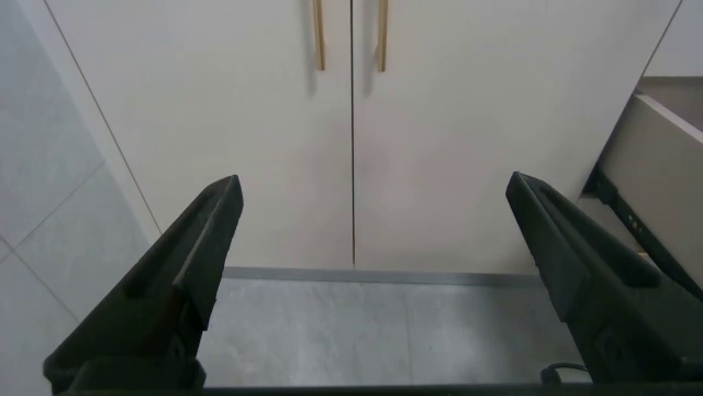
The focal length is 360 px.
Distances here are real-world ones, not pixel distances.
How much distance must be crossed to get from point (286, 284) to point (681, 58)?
84.6 cm

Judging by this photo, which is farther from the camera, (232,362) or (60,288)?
(232,362)

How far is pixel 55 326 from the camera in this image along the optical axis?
0.534 meters

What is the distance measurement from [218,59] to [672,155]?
620mm

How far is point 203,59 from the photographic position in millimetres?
501

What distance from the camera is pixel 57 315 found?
538 mm

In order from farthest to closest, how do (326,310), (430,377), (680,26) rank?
(326,310), (430,377), (680,26)

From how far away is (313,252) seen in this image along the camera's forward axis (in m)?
0.766

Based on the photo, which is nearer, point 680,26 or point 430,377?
point 680,26

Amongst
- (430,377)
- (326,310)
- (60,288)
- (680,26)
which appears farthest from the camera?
(326,310)

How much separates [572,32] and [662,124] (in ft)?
0.577

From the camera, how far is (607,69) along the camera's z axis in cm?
48.4

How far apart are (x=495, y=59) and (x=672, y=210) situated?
0.304 m

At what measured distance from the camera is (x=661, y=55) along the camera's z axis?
1.540ft

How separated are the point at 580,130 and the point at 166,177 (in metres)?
0.695

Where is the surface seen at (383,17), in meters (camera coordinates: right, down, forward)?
(0.041, -0.227, 0.431)

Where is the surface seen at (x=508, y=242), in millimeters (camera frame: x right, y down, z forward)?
(320, 77, 722)

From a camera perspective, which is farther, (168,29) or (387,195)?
(387,195)

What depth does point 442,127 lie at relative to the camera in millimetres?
555

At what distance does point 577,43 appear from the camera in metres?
0.463

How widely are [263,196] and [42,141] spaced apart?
1.080 ft

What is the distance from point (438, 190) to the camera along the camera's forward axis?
0.641 metres

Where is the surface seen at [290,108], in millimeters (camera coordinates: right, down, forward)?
(-90, -146, 546)
